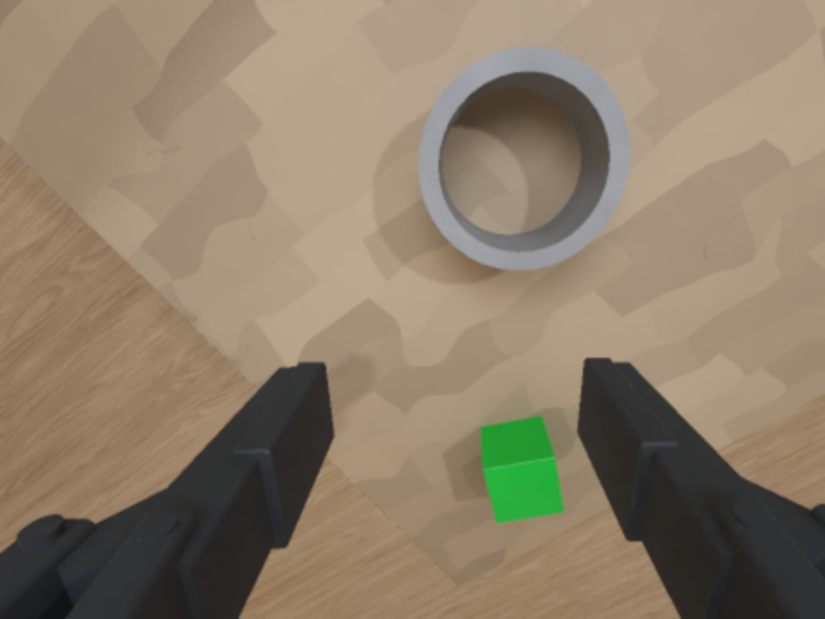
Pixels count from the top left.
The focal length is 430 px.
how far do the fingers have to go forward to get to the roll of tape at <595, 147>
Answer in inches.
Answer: 4.8 in.
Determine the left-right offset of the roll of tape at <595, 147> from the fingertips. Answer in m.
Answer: 0.068 m to the right.
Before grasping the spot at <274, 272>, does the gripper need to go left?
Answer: Yes.
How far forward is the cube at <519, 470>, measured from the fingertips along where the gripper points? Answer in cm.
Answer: 11.0 cm.
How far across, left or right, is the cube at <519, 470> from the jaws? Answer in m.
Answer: 0.038 m to the right.
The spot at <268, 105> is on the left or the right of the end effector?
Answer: Left.
